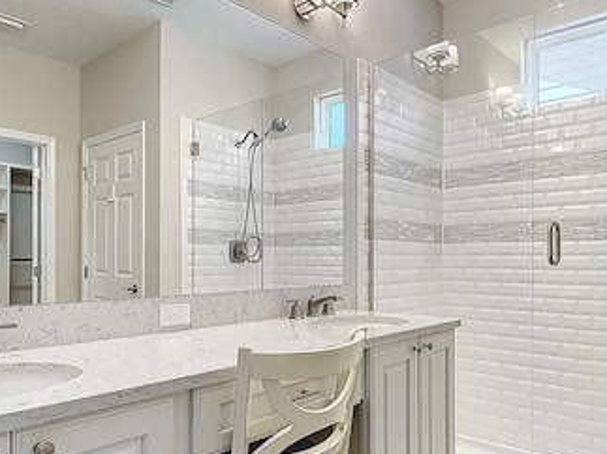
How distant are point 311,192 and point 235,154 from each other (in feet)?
1.47

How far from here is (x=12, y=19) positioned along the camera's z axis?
1421 mm

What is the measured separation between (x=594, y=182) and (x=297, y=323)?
5.48 ft

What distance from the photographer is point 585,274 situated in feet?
8.52

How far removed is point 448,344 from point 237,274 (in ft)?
2.77

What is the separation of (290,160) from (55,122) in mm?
1000

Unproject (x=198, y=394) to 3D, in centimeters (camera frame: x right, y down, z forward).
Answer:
(-23, 37, 109)

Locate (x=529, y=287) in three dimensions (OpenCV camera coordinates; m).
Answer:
(1.20, 0.33, 2.77)

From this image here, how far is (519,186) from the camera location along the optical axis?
2.82 metres

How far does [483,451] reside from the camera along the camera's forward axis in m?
2.79

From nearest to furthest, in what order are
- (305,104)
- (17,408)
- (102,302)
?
(17,408) < (102,302) < (305,104)

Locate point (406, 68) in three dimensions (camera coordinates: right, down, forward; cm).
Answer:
(54, -83, 284)

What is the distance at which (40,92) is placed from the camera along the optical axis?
57.3 inches

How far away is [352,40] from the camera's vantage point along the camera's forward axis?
2543 mm

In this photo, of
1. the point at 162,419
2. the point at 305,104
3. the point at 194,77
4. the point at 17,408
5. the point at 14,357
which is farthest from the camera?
the point at 305,104

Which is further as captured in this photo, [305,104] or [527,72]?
[527,72]

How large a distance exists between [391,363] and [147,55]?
126 centimetres

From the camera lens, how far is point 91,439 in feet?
2.98

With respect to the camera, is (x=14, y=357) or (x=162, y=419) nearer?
(x=162, y=419)

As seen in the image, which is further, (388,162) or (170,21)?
(388,162)

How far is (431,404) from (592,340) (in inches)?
48.8

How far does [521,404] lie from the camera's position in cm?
273

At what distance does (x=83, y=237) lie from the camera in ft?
4.94
